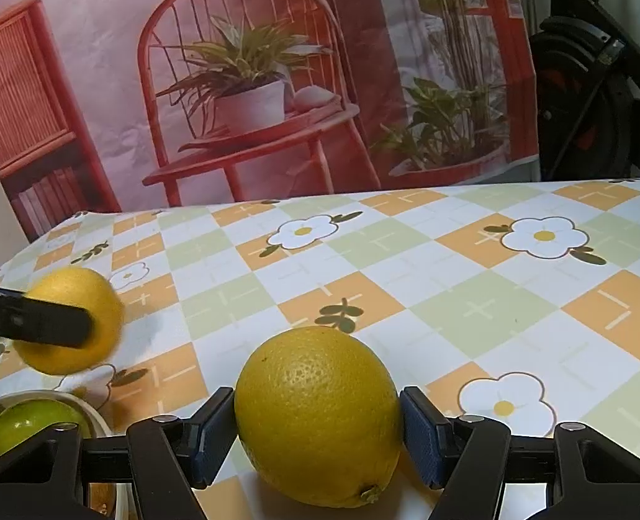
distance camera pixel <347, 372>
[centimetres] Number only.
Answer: 12.2
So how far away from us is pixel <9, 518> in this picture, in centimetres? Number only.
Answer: 4.9
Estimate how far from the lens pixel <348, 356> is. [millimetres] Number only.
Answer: 127
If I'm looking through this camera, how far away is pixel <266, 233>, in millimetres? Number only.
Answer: 380
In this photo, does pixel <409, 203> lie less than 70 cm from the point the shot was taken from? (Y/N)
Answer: Y
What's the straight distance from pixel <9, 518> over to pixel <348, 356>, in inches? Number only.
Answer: 3.8
